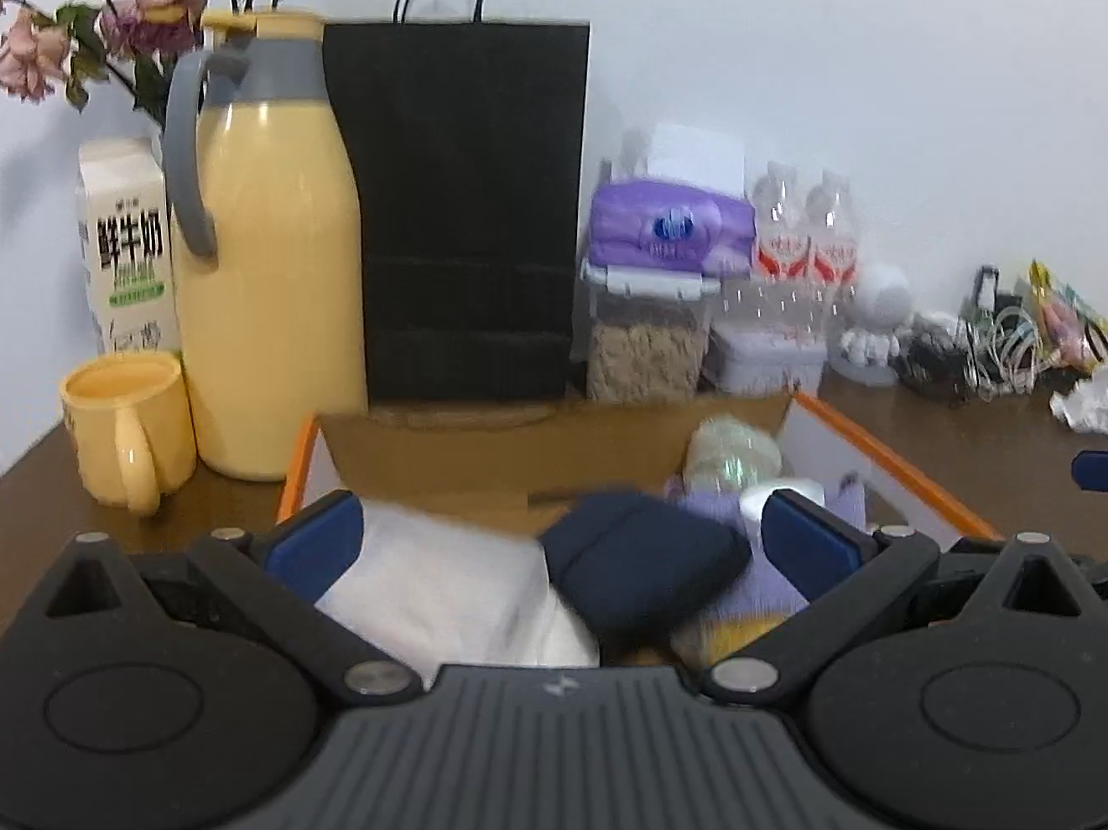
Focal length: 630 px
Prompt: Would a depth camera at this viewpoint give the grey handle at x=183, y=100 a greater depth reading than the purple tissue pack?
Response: no

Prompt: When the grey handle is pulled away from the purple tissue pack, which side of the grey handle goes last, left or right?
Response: right

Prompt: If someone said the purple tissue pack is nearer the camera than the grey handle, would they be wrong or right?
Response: wrong

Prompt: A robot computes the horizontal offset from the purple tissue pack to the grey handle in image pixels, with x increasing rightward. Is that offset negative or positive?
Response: negative

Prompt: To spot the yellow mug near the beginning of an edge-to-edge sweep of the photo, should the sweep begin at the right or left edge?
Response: left

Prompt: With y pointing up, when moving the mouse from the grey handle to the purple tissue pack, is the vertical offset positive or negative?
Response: negative

